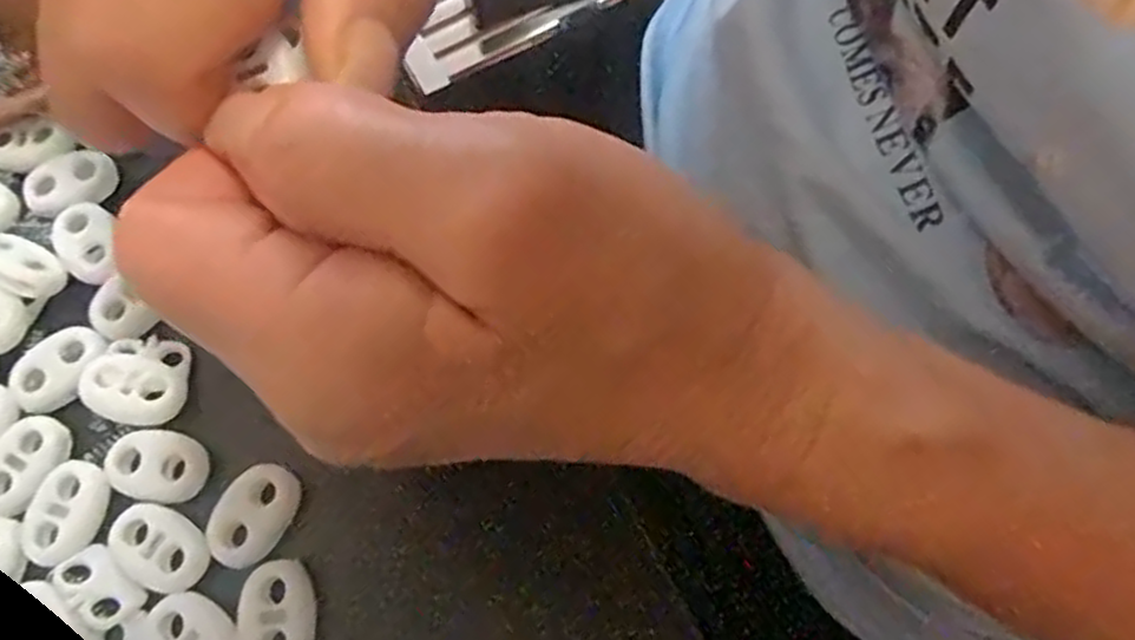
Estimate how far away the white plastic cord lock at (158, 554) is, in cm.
16.9
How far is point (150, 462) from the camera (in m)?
0.176
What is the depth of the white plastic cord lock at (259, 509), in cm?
17.1
